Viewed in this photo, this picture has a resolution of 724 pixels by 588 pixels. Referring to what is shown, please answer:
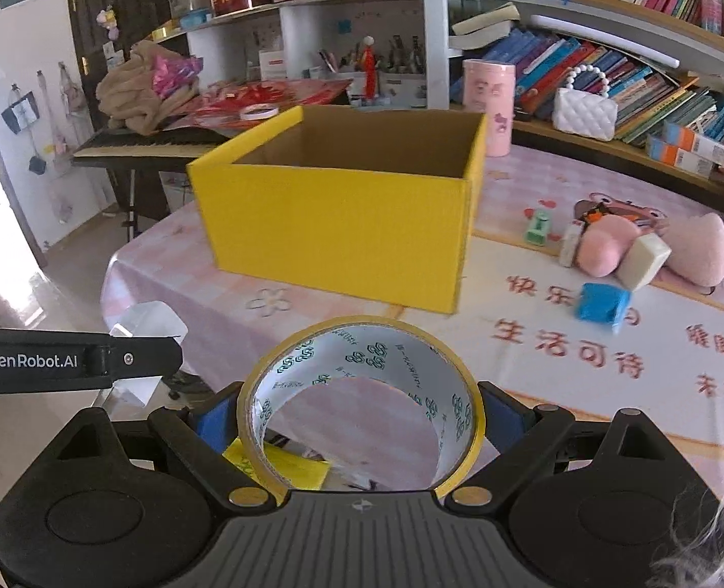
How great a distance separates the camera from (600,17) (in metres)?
0.504

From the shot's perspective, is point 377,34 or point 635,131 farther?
point 377,34

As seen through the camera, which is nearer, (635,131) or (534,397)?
(534,397)

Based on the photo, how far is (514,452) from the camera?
0.226 ft

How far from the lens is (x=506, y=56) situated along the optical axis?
0.619 m

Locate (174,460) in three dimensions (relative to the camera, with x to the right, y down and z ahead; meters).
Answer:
(-0.038, 0.034, 0.066)

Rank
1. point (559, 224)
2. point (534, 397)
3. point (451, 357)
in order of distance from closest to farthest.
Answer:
1. point (451, 357)
2. point (534, 397)
3. point (559, 224)

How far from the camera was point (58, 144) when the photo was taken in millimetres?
1687

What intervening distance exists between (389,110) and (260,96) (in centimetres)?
49.6

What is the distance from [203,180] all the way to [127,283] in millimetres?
226

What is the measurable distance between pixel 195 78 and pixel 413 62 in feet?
2.204

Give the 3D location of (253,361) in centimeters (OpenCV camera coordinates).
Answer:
(-9.8, 6.1, 33.2)

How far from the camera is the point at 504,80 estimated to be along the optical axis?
504mm

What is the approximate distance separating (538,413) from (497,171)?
52.2cm

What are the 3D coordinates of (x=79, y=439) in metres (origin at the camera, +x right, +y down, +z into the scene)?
(-0.065, 0.033, 0.064)

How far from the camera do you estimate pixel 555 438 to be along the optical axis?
0.235 ft

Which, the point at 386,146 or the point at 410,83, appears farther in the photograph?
the point at 410,83

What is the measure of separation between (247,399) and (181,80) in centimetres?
120.1

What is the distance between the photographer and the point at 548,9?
21.44 inches

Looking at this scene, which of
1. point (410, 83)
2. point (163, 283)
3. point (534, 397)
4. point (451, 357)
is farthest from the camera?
point (410, 83)

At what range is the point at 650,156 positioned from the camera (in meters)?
0.532

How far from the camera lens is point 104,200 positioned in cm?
215.7

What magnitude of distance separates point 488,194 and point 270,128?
0.946 ft
